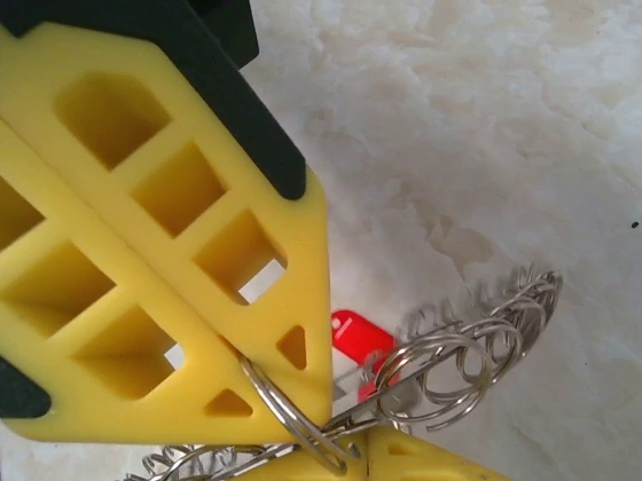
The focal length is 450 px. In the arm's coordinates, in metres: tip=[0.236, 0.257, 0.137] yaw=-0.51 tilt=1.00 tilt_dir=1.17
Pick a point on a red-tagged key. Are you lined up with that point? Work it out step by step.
Red-tagged key: at (358, 337)
Where the gripper would land if lowered vertically: (370, 449)
Error right in the picture ≈ -0.025 m
Error up in the picture ≈ 0.078 m
Picture right, in the arm's axes = (cos(yaw), sin(yaw)) = (cos(-0.51), sin(-0.51)) = (0.873, -0.488)
Picture up, in the arm's axes = (-sin(yaw), cos(yaw)) = (0.488, 0.873)
Move = error right × picture right + error up × picture up = -0.025 × (0.873, -0.488) + 0.078 × (0.488, 0.873) = (0.016, 0.080) m
Goal = tip + move = (0.236, 0.257) + (0.016, 0.080) = (0.252, 0.337) m
Distance to move = √(0.016² + 0.080²) = 0.082 m
Lined up (within 0.02 m)? 0.082 ≥ 0.02, so no
